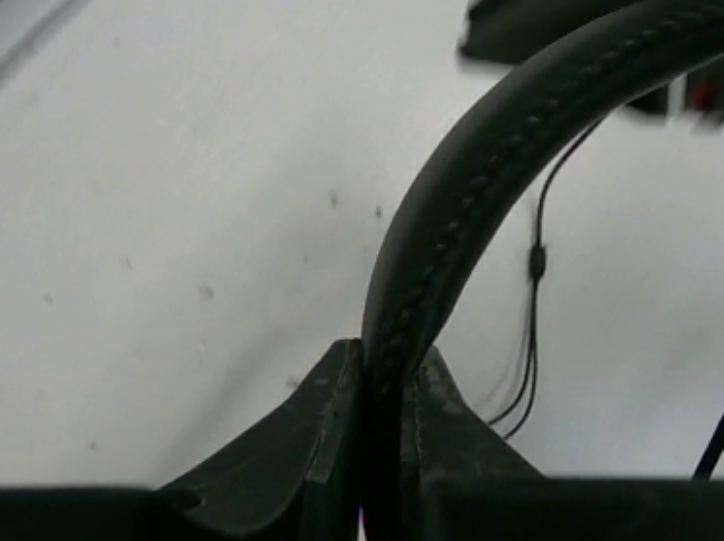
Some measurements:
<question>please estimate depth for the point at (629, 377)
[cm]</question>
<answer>The depth is 45 cm.</answer>
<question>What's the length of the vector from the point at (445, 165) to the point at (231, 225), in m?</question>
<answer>~0.32 m</answer>
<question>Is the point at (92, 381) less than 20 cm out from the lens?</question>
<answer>No</answer>
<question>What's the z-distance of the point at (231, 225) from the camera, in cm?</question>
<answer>Approximately 44 cm.</answer>
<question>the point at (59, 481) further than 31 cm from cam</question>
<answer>Yes</answer>
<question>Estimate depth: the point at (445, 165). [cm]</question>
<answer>About 12 cm.</answer>
